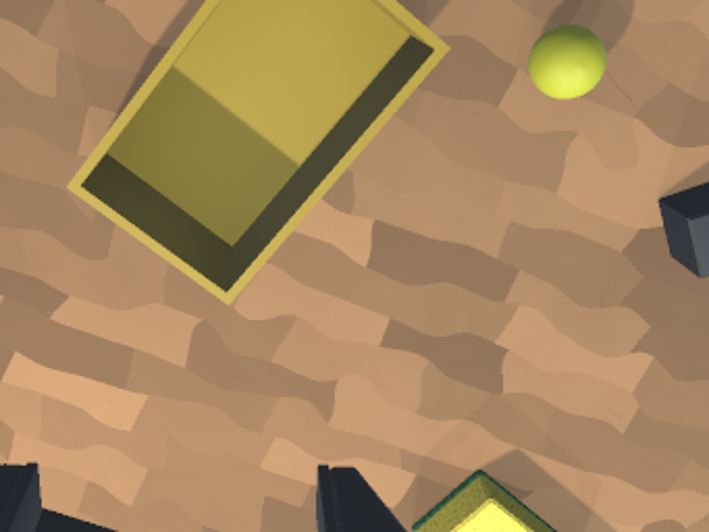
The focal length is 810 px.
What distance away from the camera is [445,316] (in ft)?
1.72

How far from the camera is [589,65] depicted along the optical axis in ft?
1.42

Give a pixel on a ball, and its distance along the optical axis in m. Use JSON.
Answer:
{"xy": [566, 61], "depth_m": 0.432}

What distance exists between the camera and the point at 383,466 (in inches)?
22.10

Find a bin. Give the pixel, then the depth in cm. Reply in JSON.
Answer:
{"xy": [256, 107], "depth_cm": 45.8}

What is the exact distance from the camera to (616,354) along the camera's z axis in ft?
1.79

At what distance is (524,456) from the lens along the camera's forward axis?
1.864 ft

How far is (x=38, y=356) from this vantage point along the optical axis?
1.661 feet

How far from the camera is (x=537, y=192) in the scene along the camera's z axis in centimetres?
49.8
